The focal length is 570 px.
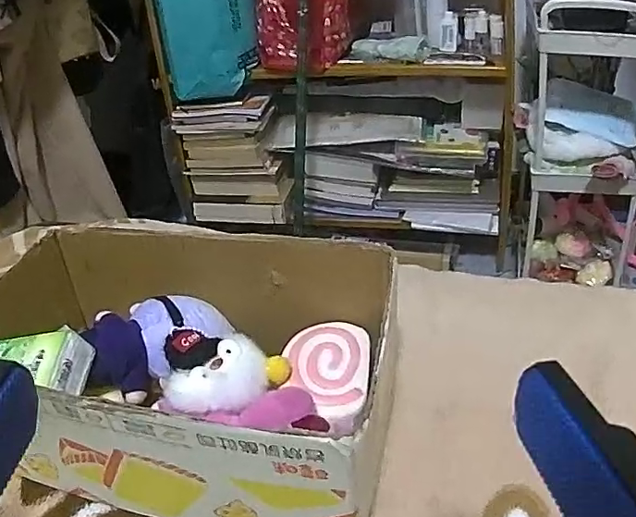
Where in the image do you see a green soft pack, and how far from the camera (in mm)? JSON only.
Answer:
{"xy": [43, 355], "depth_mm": 290}

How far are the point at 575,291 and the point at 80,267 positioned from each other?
1.324ft

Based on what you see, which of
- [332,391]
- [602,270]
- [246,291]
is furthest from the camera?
[602,270]

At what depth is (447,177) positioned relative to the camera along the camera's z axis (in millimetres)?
1116

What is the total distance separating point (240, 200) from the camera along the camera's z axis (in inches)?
47.54

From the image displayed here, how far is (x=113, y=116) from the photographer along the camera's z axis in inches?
47.08

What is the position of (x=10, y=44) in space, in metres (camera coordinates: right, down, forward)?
(-0.601, -0.410, 0.944)

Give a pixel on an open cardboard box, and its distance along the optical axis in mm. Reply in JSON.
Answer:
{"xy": [224, 475], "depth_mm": 256}

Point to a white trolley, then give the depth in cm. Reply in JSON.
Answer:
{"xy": [589, 141], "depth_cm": 83.7}

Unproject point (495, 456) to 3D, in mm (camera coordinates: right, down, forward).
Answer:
(113, 127, 336)

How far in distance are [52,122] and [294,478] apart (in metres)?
1.062

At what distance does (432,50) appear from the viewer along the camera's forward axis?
1.010m

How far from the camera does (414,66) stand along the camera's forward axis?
3.217 ft

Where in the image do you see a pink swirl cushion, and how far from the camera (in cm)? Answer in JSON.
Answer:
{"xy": [331, 364], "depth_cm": 33.4}

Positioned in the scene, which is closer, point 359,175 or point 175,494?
point 175,494

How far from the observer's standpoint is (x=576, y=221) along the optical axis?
1.102 metres

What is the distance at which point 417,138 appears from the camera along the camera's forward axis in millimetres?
1085

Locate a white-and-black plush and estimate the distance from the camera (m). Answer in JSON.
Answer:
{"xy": [219, 375], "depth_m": 0.303}

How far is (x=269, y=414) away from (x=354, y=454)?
69 millimetres

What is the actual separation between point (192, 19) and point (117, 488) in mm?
877

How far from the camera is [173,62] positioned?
1028 millimetres

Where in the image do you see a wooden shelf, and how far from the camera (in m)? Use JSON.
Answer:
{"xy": [403, 70], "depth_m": 0.989}

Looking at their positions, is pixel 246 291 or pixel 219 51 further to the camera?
pixel 219 51
